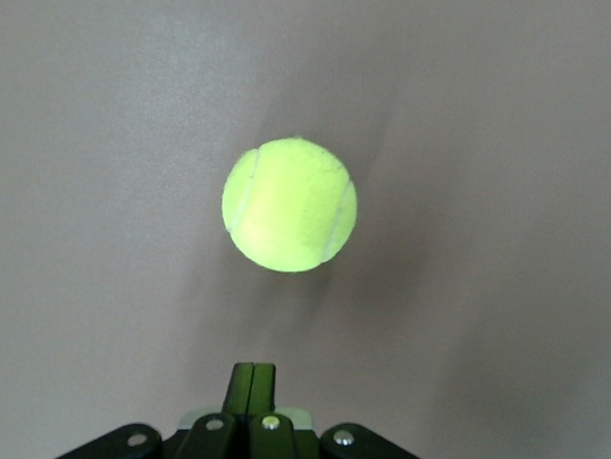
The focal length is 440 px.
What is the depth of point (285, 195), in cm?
20.0
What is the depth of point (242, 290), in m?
0.26
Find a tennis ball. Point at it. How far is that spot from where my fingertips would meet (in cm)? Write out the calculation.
Where the fingertips would meet: pixel (252, 388), depth ≈ 16.4 cm
Tennis ball: pixel (289, 197), depth ≈ 20.0 cm
Ahead = object depth - fingertip depth = 20.0 - 16.4 = 3.6 cm
Right of the fingertips ≈ 1.4 cm
Down from the fingertips ≈ -7.3 cm
Straight-line distance = √(ahead² + right² + down²) = √(3.6² + 1.4² + (-7.3)²) = 8.3 cm
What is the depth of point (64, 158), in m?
0.24
